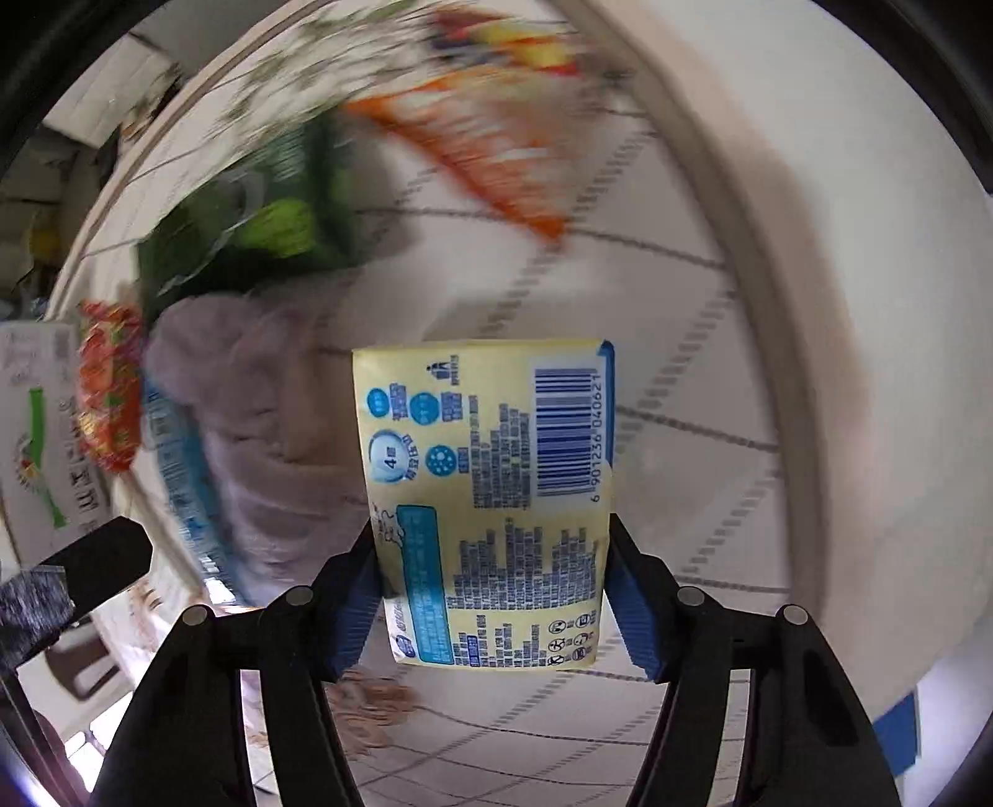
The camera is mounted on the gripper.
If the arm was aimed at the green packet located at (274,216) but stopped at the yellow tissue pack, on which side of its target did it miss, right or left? Right.
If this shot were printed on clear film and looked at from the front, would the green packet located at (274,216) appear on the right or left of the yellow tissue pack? Left.
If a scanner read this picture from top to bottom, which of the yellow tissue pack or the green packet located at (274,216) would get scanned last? The yellow tissue pack.
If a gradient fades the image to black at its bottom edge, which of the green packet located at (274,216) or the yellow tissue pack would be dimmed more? The yellow tissue pack.
